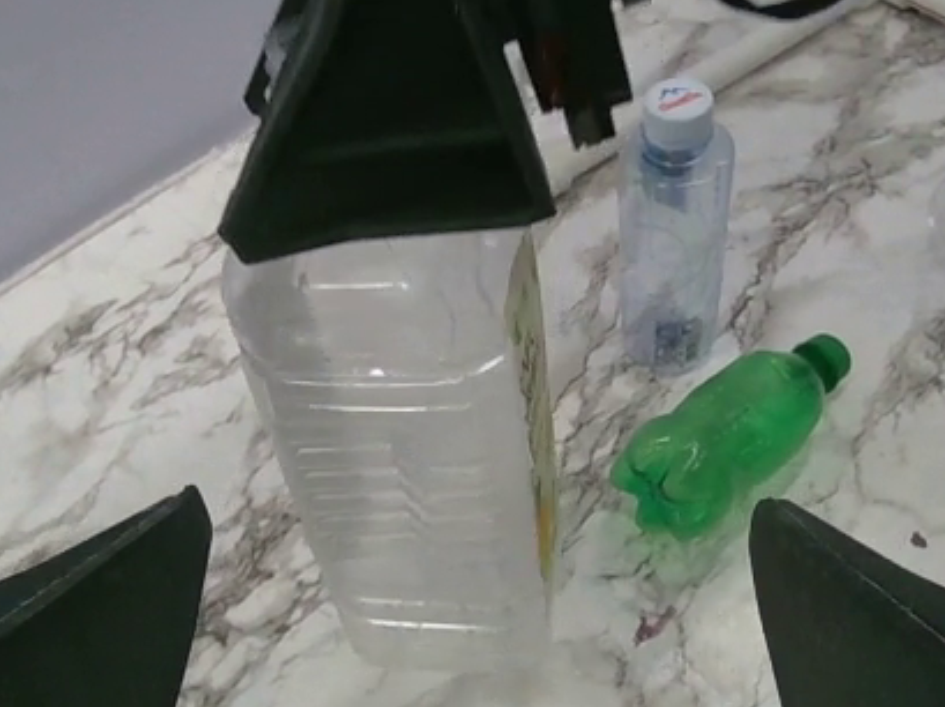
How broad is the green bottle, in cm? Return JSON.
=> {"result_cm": 6.0}
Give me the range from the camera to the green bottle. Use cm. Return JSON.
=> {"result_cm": 44.3}
